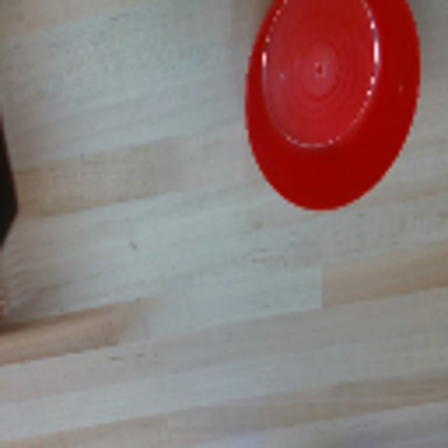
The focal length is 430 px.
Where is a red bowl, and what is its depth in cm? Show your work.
Position in the image: (334, 89)
Opposite edges: (246, 105), (414, 105)
Size in pixels = 414 − 246 = 168 px
Actual size ≈ 12.2 cm
Depth = focal length × actual size / size in pixels = 430 × 12.2 / 168 = 31.2 cm
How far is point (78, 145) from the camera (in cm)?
34.6
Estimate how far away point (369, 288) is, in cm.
39.8
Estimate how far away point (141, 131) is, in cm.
34.3
